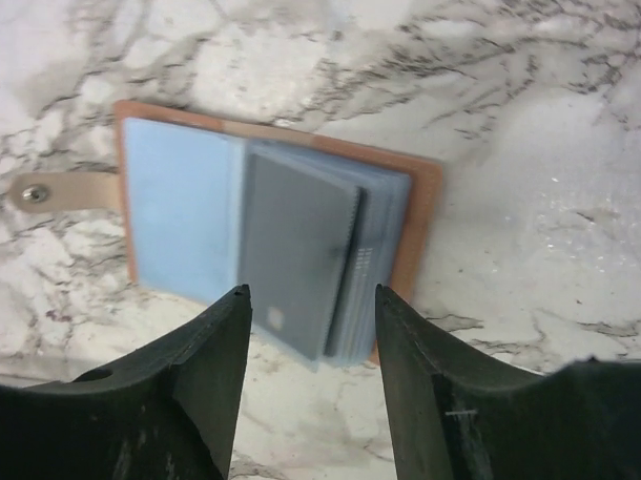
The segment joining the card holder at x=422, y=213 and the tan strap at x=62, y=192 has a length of twenty centimetres.
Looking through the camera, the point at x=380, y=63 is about sixteen centimetres away.
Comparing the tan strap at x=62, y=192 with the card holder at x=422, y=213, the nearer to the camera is the card holder.
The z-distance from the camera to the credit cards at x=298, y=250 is eighteen centimetres.
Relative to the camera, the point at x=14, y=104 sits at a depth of twenty-four centimetres.
